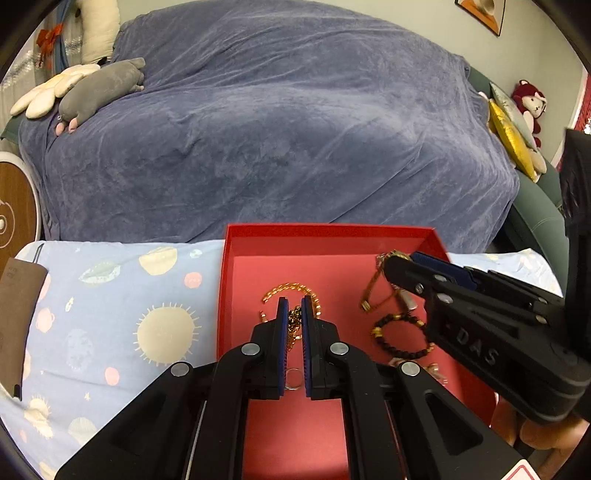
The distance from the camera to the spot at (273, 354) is 0.079 m.
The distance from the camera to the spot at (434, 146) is 0.621 m.
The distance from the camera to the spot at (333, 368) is 0.072 m.
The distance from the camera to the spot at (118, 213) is 0.618 m.
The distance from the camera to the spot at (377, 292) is 0.241 m.
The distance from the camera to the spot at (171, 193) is 0.620 m.
